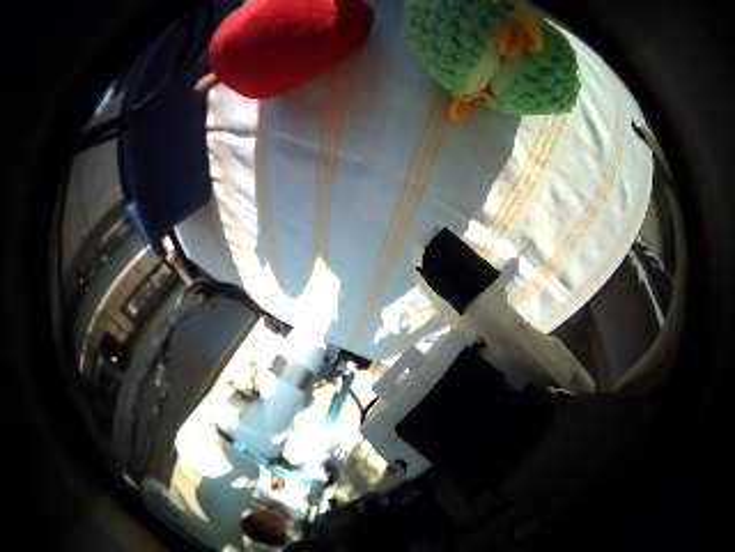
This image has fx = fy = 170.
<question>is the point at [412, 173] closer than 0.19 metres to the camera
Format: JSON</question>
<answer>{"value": true}</answer>
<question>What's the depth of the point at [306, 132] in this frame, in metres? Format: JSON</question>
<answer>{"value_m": 0.099}</answer>
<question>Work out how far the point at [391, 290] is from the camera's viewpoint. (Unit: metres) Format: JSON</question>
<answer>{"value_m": 0.174}</answer>
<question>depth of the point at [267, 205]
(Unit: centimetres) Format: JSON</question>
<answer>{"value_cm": 15.3}</answer>
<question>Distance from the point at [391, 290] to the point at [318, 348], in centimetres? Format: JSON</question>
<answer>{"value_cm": 26.0}</answer>
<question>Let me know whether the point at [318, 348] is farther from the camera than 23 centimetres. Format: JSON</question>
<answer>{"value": true}</answer>
